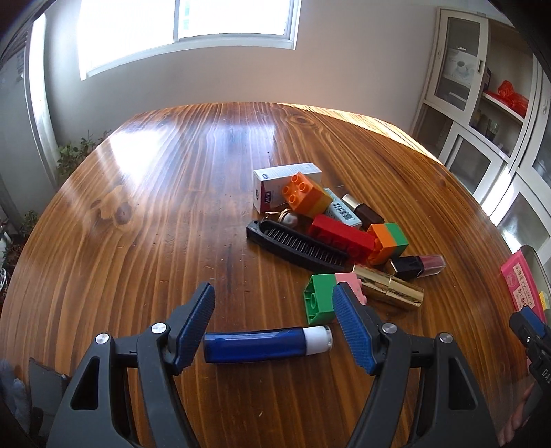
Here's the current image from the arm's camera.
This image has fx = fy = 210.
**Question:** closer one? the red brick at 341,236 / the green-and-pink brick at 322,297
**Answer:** the green-and-pink brick

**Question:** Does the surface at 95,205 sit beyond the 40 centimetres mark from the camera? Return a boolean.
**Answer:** false

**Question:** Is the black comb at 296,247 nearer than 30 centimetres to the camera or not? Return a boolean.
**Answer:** true

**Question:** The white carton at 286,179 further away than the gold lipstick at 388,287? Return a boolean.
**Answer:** true

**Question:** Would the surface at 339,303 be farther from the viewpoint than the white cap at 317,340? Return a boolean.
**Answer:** false

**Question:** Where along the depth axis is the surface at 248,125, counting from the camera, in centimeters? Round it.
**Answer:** roughly 44 centimetres

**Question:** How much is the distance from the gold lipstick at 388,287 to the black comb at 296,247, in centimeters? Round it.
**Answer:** roughly 10 centimetres

